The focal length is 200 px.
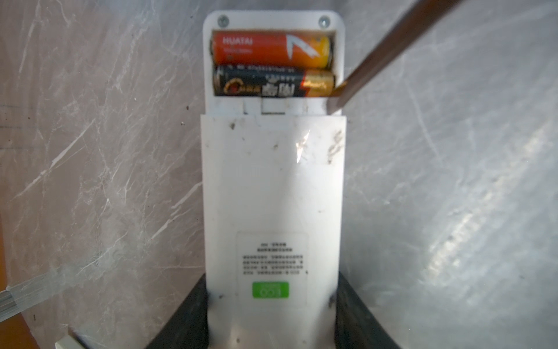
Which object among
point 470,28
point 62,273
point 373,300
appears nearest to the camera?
point 470,28

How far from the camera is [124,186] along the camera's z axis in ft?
0.557

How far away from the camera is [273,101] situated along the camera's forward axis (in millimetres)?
73

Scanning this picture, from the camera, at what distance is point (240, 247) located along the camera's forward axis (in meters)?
0.077

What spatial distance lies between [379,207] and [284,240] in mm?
43

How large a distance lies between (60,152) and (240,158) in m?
0.270

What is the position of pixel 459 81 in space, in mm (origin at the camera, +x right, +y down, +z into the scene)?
(65, -29, 67)

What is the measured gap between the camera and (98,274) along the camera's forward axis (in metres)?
0.217

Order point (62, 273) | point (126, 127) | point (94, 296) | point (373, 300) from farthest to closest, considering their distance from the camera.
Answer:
point (62, 273)
point (94, 296)
point (126, 127)
point (373, 300)

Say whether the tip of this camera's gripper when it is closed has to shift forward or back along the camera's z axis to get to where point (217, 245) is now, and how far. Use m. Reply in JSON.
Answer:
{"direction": "back", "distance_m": 0.017}

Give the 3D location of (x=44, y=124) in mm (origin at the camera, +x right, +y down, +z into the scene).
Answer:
(-269, -51, 230)

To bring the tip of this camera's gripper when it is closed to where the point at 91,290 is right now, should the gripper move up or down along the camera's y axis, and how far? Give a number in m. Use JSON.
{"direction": "down", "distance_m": 0.081}

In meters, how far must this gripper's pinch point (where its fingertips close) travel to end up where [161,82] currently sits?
0.135

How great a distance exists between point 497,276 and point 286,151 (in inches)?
3.39

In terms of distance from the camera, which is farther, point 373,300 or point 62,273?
point 62,273

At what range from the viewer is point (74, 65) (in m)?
0.180

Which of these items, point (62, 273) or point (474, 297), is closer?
point (474, 297)

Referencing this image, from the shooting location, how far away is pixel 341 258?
0.094 m

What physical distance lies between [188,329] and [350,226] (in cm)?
7.5

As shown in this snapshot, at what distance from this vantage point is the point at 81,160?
0.199 m

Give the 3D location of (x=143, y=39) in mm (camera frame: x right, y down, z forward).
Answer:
(-88, -85, 134)

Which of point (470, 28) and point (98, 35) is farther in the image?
point (98, 35)

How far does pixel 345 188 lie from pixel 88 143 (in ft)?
0.769

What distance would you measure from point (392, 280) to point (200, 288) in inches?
3.23

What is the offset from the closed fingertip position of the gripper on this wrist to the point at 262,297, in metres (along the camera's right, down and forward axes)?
(-0.003, -0.003, -0.015)

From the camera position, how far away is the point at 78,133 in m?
0.194

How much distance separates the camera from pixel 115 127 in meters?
0.163
